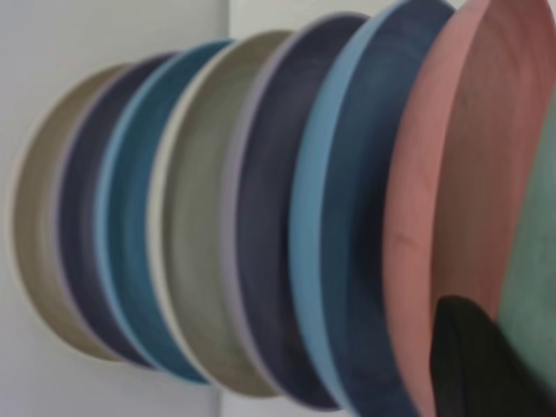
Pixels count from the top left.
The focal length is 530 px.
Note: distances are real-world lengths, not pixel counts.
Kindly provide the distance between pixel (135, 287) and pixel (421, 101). about 154mm
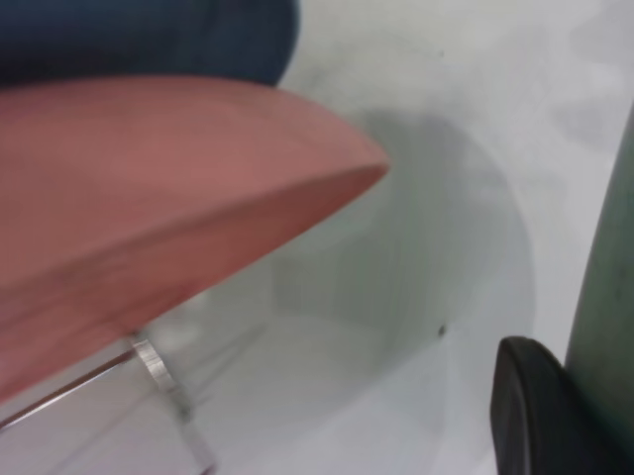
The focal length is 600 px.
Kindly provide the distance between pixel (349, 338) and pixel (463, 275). about 75mm
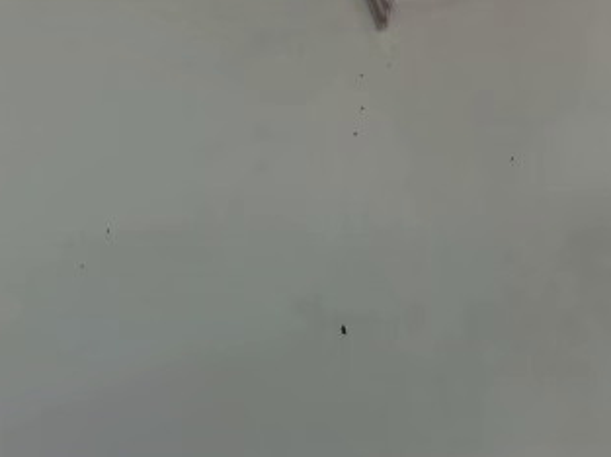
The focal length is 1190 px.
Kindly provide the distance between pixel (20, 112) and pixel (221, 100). about 89mm
